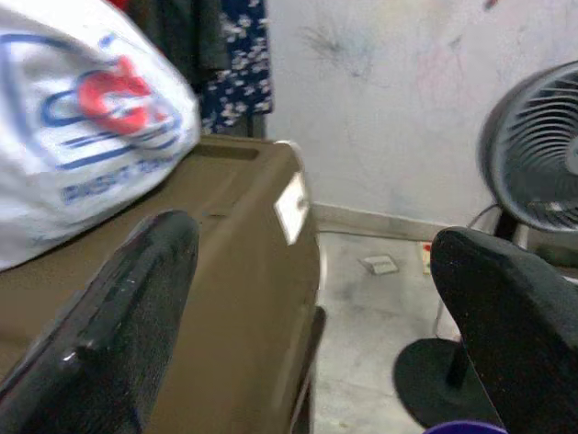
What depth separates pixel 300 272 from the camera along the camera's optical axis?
1.395 ft

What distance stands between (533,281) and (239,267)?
0.244m

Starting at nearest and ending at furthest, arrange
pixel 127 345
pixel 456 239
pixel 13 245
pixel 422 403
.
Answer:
pixel 127 345 < pixel 456 239 < pixel 13 245 < pixel 422 403

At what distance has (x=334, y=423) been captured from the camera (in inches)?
34.21

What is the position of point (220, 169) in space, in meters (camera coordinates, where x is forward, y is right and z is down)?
(0.423, -0.078, -0.053)

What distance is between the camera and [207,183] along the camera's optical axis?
392 mm

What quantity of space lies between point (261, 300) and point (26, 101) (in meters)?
0.229

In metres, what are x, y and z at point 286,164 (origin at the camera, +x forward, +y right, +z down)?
(0.425, -0.003, -0.060)

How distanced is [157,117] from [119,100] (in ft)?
0.118

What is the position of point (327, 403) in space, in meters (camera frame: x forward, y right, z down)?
(0.907, 0.093, 0.452)

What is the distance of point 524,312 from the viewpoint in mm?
66

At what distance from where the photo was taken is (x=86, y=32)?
28.5cm

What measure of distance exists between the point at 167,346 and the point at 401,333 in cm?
110.2

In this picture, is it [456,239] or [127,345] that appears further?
[456,239]

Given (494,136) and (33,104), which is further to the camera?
(494,136)

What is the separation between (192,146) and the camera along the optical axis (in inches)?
18.26

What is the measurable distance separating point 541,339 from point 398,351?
1.060m

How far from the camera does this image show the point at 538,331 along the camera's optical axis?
6.3cm

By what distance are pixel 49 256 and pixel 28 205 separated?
0.049 metres

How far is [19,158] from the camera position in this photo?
24.8 cm

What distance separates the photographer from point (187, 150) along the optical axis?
16.60 inches

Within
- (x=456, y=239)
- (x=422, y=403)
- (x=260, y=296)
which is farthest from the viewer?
(x=422, y=403)

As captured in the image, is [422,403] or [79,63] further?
[422,403]
